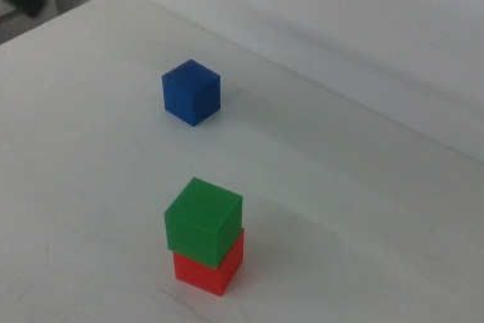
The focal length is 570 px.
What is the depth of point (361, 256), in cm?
60.6
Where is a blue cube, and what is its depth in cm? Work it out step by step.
Position in the image: (190, 82)
Endpoints: (163, 74), (218, 108)
Apparent size = sqrt((218 - 163)**2 + (108 - 74)**2) = 65 px
Real size ~ 8.0 cm
Depth = focal length * real size / apparent size = 570 * 8.0 / 65 = 70.2 cm
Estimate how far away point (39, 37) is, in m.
0.825
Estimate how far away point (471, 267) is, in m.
0.604
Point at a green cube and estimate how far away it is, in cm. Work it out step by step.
Position in the image: (204, 212)
Endpoints: (168, 207), (237, 236)
Apparent size = sqrt((237 - 168)**2 + (236 - 207)**2) = 75 px
Real size ~ 7.0 cm
Depth = focal length * real size / apparent size = 570 * 7.0 / 75 = 53.2 cm
